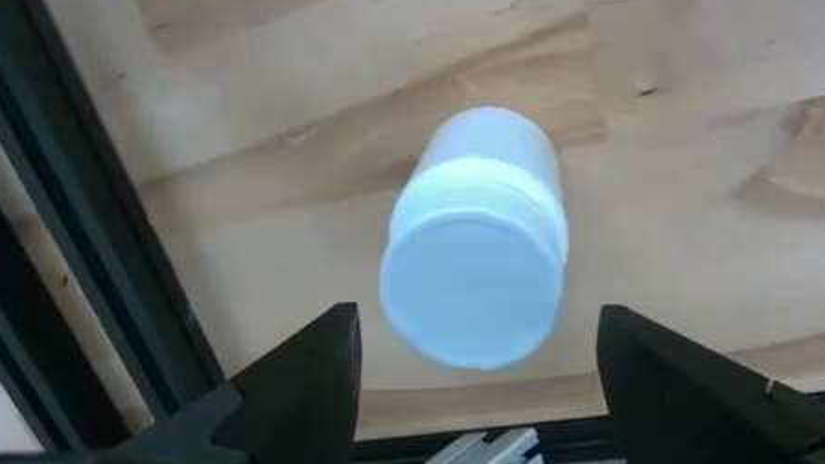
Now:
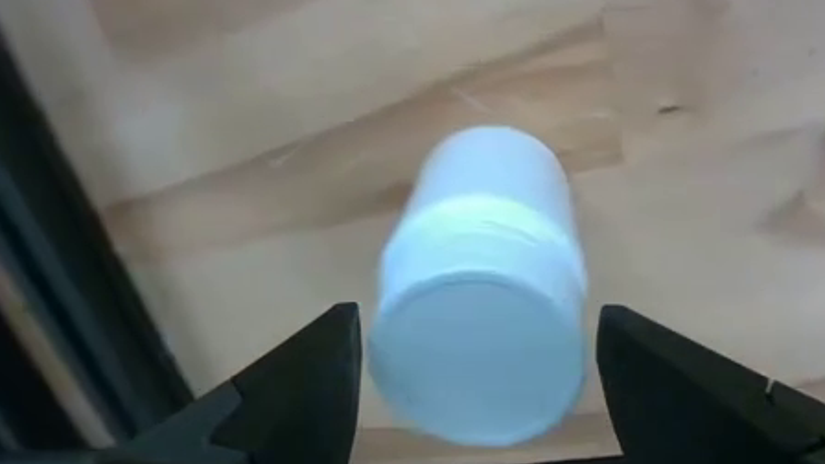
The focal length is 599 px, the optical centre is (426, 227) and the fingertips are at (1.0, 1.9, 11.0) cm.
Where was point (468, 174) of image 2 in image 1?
[467, 142]
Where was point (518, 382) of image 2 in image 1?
[507, 307]
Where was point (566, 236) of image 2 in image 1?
[553, 198]
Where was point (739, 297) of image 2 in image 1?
[709, 264]
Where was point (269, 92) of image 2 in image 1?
[292, 77]
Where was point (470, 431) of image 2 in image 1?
[461, 354]
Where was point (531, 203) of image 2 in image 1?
[524, 168]
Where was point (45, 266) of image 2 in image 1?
[90, 233]
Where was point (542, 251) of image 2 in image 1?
[531, 207]
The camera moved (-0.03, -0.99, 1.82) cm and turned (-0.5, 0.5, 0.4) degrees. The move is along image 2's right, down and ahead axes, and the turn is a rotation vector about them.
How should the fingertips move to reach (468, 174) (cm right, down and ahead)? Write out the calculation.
Same point in image 1: (467, 142)
Lens distortion: small
With the camera's turn undone = (467, 142) rotated by (0.5, -0.5, -0.4) degrees = (461, 136)
Parallax in y = 136 - 174 = -38 px
Pixels from centre = 136 - 227 = -91 px
Depth = (focal length · move down - pixels from centre · move ahead) / parallax = (599 · (-0.99) - (-91) · 1.82) / (-38) = (-593.01 - (-165.62)) / (-38) = -427.39 / (-38) = 11.2 cm
Right of the camera = (x - centre x) · depth / focal length = (468 - 426) · 11.2 / 599 = 0.8 cm
Down from the camera = (y - centre y) · depth / focal length = (174 - 227) · 11.2 / 599 = -1.0 cm
From the fingertips = (right, down, depth) - fingertips = (0.8, -1.0, 11.2) - (1.0, 1.9, 11.0) = (-0.2, -2.9, 0.2) cm
Between the fingers? no
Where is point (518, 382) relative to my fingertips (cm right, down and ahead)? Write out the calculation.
Same point in image 1: (507, 307)
Lens distortion: small
With the camera's turn undone = (507, 307) rotated by (0.5, -0.5, -0.4) degrees = (502, 301)
Parallax in y = 301 - 382 = -81 px
Pixels from centre = 301 - 227 = 74 px
Depth = (focal length · move down - pixels from centre · move ahead) / parallax = (599 · (-0.99) - 74 · 1.82) / (-81) = (-593.01 - 134.68) / (-81) = -727.69 / (-81) = 9.0 cm
Right of the camera = (x - centre x) · depth / focal length = (518 - 426) · 9.0 / 599 = 1.4 cm
Down from the camera = (y - centre y) · depth / focal length = (382 - 227) · 9.0 / 599 = 2.3 cm
From the fingertips = (right, down, depth) - fingertips = (1.4, 2.3, 9.0) - (1.0, 1.9, 11.0) = (0.4, 0.4, -2.0) cm
Between the fingers? yes
